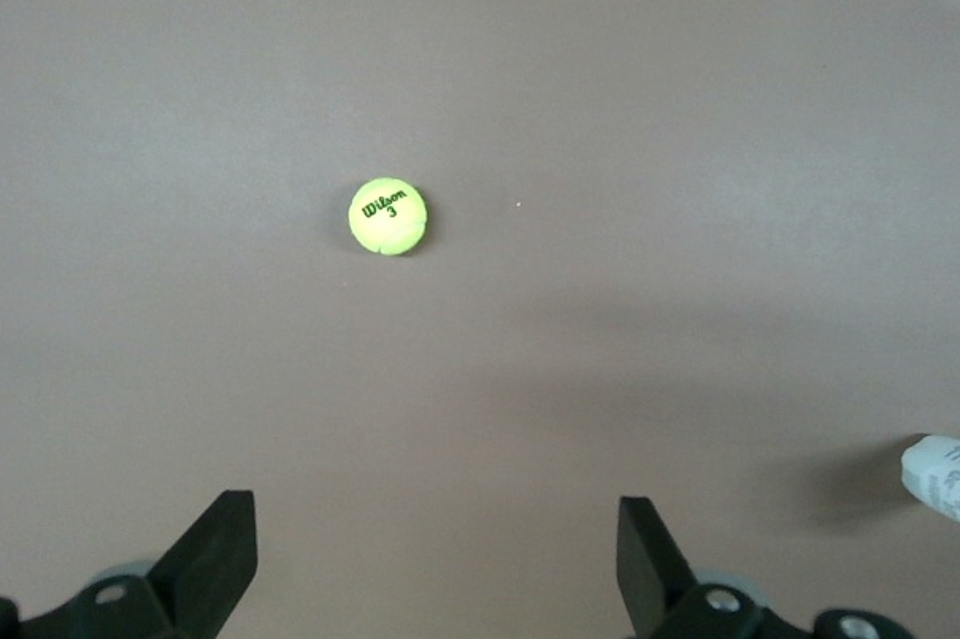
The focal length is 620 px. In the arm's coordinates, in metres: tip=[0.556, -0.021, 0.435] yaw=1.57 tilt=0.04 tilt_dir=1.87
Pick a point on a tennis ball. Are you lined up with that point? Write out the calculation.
Tennis ball: pixel (387, 216)
Going straight down, the gripper lands at: (451, 327)
Gap right in the picture ≈ -0.051 m
Gap up in the picture ≈ 0.105 m
Picture right, in the arm's axes = (cos(yaw), sin(yaw)) = (cos(1.57), sin(1.57)) = (0.001, 1.000)
Picture up, in the arm's axes = (-sin(yaw), cos(yaw)) = (-1.000, 0.001)
Move = gap right * picture right + gap up * picture up = -0.051 * (0.001, 1.000) + 0.105 * (-1.000, 0.001) = (-0.105, -0.051) m
New position = tip + move = (0.556, -0.021) + (-0.105, -0.051) = (0.451, -0.072) m
Distance to move = sqrt((-0.105)^2 + (-0.051)^2) = 0.117 m
Lined up (within 0.02 m)? 0.117 >= 0.02, so no
